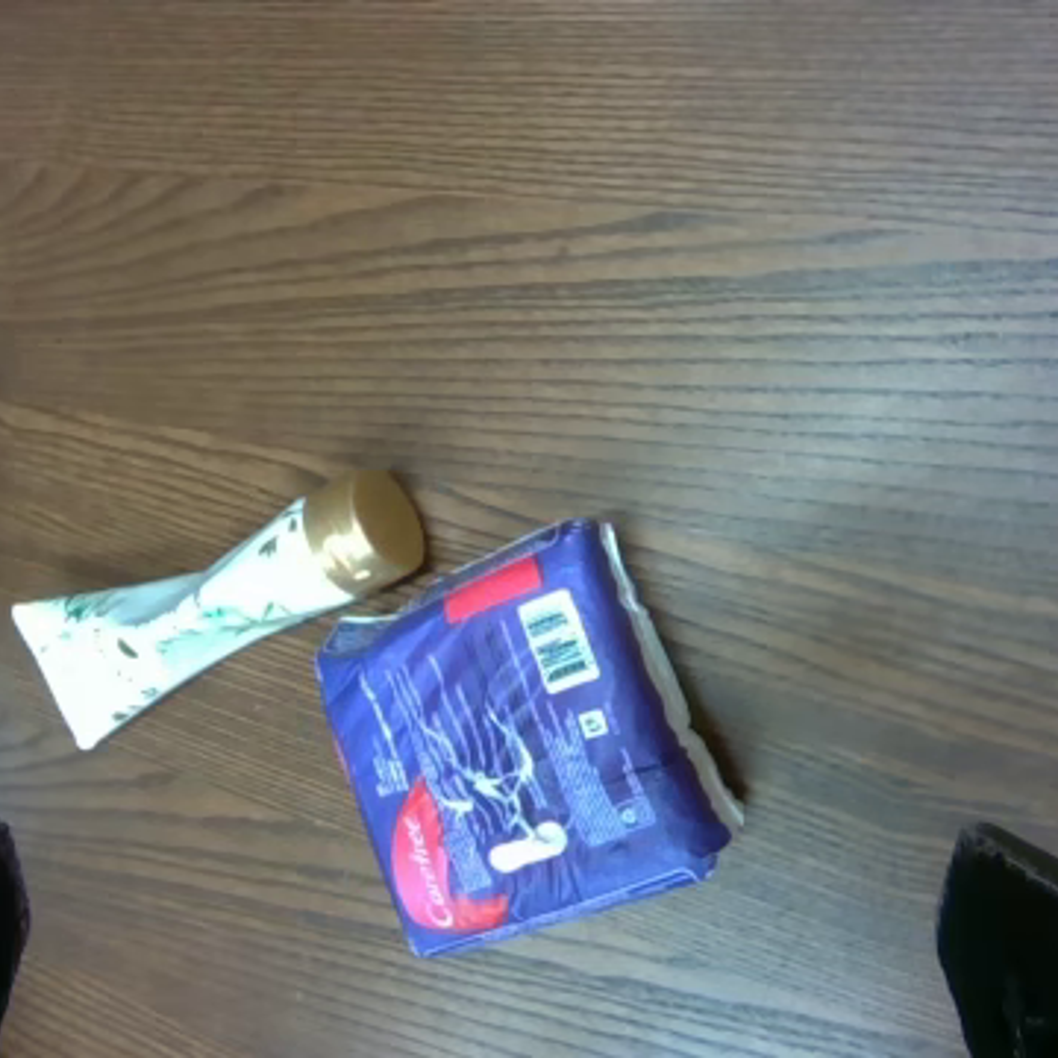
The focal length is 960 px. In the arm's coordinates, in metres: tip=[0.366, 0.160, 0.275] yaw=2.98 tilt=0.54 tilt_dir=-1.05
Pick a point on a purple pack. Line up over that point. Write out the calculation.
Purple pack: at (548, 803)
Where the gripper would land: (744, 604)
Offset right in the image ≈ -0.059 m
Offset up in the image ≈ -0.066 m
Image right, in the arm's axes = (cos(yaw), sin(yaw)) = (cos(2.98), sin(2.98)) = (-0.987, 0.161)
Image up, in the arm's axes = (-sin(yaw), cos(yaw)) = (-0.161, -0.987)
Move = offset right × image right + offset up × image up = -0.059 × (-0.987, 0.161) + (-0.066) × (-0.161, -0.987) = (0.069, 0.056) m
Goal = tip + move = (0.366, 0.160) + (0.069, 0.056) = (0.435, 0.216) m
Length of the move = √(0.069² + 0.056²) = 0.089 m
Lined up to begin with (within 0.02 m)? 0.089 ≥ 0.02, so no
